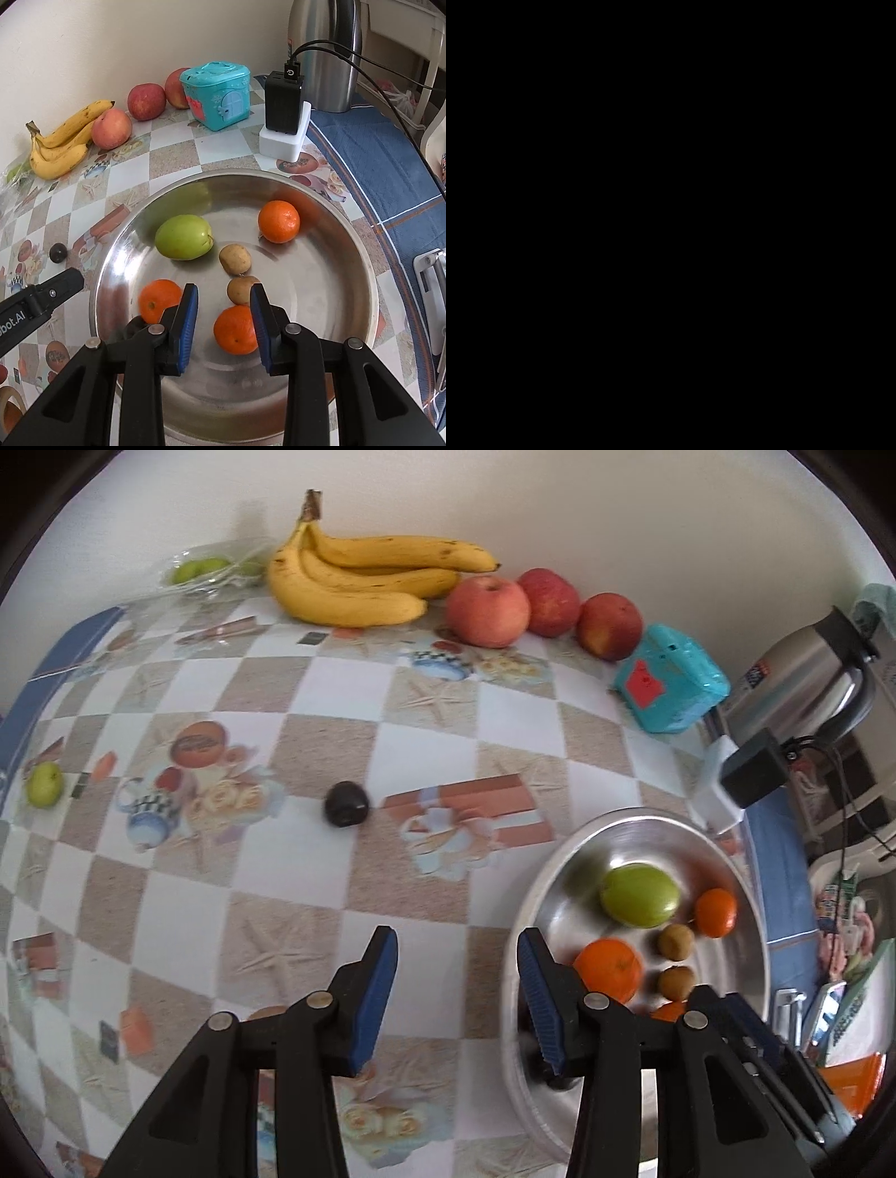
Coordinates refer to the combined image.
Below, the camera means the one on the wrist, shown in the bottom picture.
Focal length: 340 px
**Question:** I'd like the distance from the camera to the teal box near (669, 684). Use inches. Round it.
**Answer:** 9 in

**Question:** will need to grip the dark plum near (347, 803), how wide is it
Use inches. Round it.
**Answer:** 1 in

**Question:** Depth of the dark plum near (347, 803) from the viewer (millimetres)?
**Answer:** 172 mm

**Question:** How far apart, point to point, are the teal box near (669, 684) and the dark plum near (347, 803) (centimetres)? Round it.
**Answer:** 27 cm

